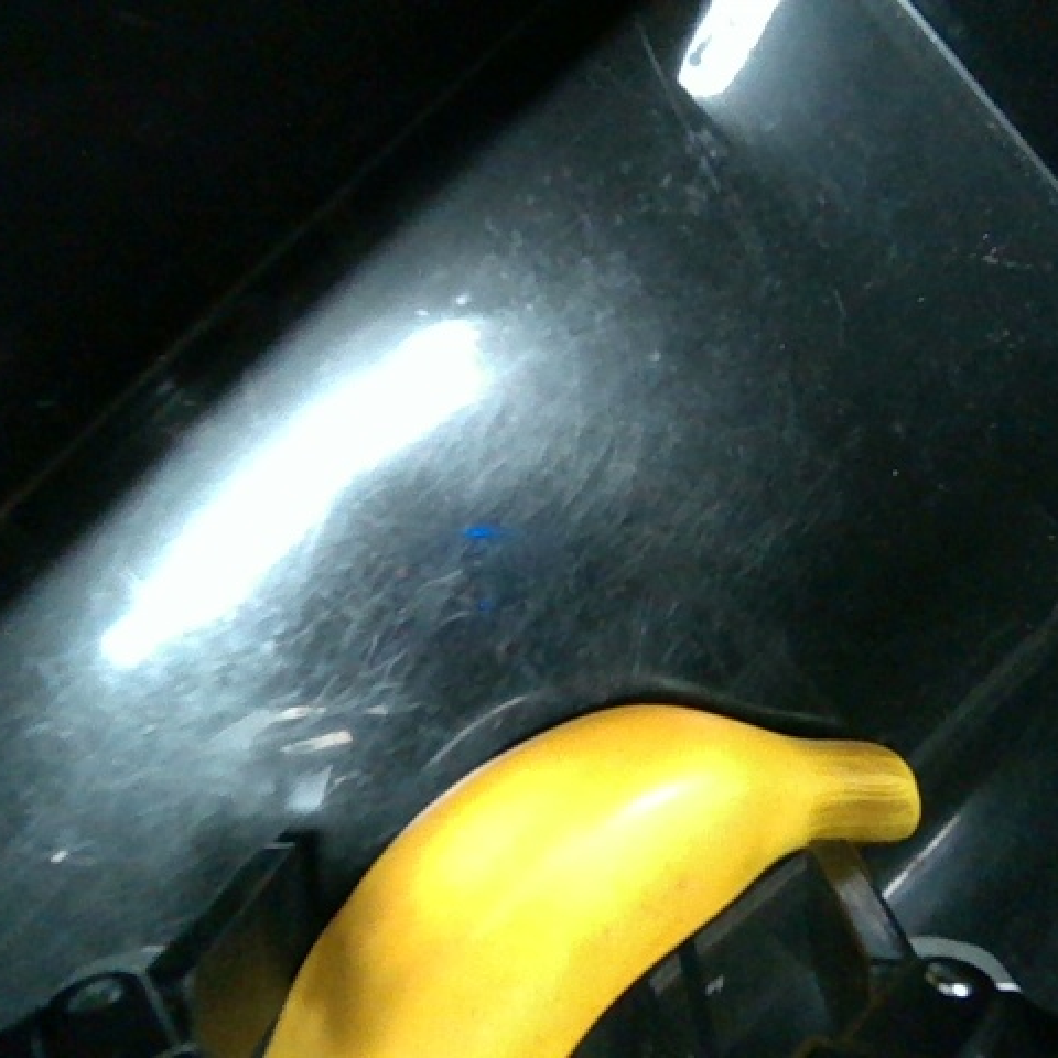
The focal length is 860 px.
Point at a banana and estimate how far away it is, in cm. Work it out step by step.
Pixel: (569, 860)
Edges: (490, 761), (632, 979)
Apparent span = sqrt((632 - 490)**2 + (979 - 761)**2) = 260 px
Actual span ~ 4.2 cm
Depth = focal length * actual span / apparent span = 860 * 4.2 / 260 = 13.9 cm
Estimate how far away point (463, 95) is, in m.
0.148
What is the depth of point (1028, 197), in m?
0.161
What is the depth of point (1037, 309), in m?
0.162
